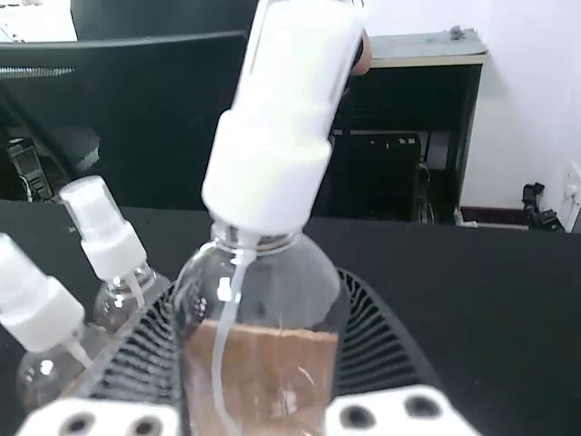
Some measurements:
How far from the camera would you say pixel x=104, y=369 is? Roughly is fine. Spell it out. Nine centimetres.
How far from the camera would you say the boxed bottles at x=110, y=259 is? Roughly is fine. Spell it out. Eighteen centimetres.
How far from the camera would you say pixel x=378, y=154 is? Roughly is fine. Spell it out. One hundred thirty-eight centimetres.
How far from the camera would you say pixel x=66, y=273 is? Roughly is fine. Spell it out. Thirty-five centimetres.
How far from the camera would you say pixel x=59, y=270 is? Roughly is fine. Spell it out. Thirty-six centimetres.
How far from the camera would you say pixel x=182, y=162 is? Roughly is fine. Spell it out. Sixty-two centimetres.
